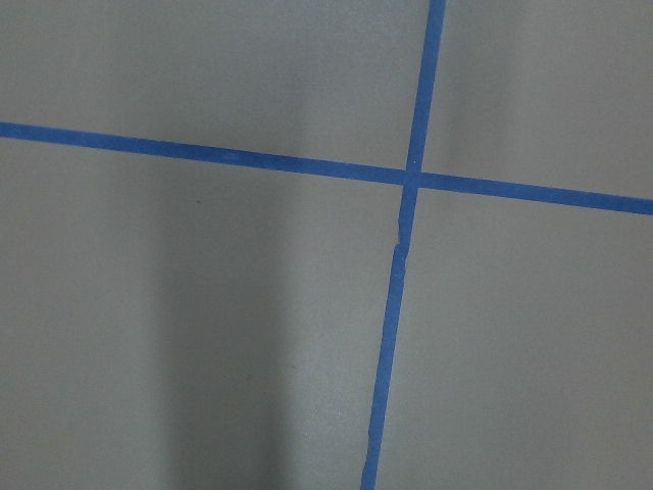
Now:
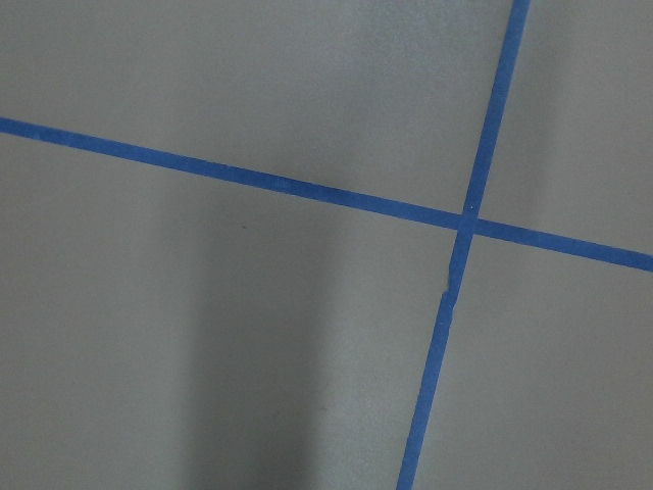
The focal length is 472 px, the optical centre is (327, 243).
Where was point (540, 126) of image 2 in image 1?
[472, 77]
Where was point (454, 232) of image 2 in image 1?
[400, 187]
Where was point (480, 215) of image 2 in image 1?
[423, 169]
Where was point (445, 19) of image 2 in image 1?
out of view
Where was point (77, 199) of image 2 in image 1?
[30, 190]
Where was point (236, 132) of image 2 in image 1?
[180, 109]
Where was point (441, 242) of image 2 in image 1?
[388, 198]
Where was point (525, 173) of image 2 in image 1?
[462, 124]
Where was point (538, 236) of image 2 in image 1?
[479, 183]
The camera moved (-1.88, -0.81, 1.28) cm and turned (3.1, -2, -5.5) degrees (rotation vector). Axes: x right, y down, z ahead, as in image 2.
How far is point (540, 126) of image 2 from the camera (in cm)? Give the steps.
Match in image 1: (472, 77)
Lens distortion: small
Corrected for the turn = (472, 77) rotated by (-3.1, 2, 5.5) degrees = (502, 119)
Shift in x = 502 - 540 = -38 px
Pixels from centre = 502 - 327 = 175 px
Depth = (focal length × move right - pixels from centre × move ahead) / shift = (472 × (-1.88) - 175 × 1.28) / (-38) = (-887.36 - 224) / (-38) = -1111.36 / (-38) = 29.2 cm
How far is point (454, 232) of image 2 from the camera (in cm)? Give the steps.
Match in image 1: (400, 187)
Lens distortion: small
Corrected for the turn = (400, 187) rotated by (-3.1, 2, 5.5) degrees = (420, 220)
Shift in x = 420 - 454 = -34 px
Pixels from centre = 420 - 327 = 93 px
Depth = (focal length × move right - pixels from centre × move ahead) / shift = (472 × (-1.88) - 93 × 1.28) / (-34) = (-887.36 - 119.04) / (-34) = -1006.4 / (-34) = 29.6 cm
